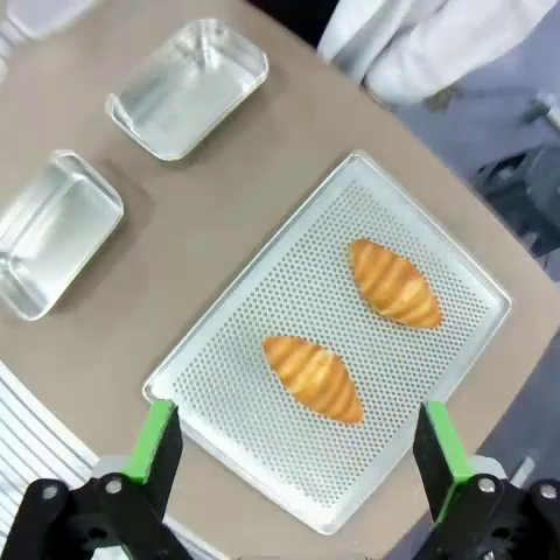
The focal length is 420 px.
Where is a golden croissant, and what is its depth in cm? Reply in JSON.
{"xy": [313, 373], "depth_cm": 46.4}
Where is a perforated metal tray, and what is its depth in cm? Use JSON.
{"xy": [317, 466], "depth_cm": 50.3}
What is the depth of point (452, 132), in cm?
155.0
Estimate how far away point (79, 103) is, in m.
0.486
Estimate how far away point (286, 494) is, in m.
0.494
